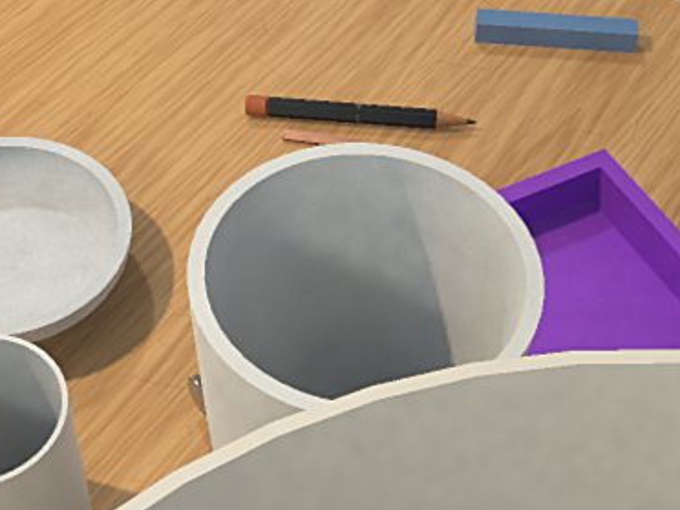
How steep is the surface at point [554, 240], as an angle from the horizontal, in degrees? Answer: 0 degrees
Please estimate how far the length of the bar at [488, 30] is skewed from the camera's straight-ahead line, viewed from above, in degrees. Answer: 90 degrees
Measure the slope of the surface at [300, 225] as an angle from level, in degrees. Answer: 88 degrees
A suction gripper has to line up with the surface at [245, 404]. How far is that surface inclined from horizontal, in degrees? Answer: 89 degrees
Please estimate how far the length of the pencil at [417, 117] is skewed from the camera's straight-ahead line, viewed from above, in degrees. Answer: 90 degrees
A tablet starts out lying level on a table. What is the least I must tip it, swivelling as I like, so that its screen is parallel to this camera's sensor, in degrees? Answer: 40 degrees
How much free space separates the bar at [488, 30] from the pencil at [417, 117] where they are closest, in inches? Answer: 1.9 in
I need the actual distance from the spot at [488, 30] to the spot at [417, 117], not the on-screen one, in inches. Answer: 2.3 in
